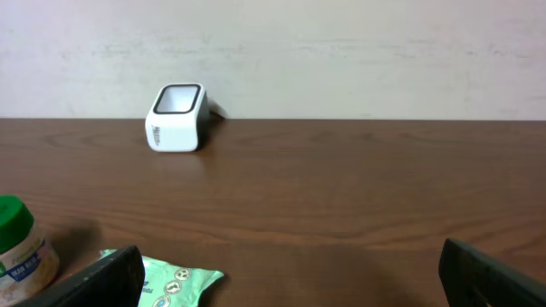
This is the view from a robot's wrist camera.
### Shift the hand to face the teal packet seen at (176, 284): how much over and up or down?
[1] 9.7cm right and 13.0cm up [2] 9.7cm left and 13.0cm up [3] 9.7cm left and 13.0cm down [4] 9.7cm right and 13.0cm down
3

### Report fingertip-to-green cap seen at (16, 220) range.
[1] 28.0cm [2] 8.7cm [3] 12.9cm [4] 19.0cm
1

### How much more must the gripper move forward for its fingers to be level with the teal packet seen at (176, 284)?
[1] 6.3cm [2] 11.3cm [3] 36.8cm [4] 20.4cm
2

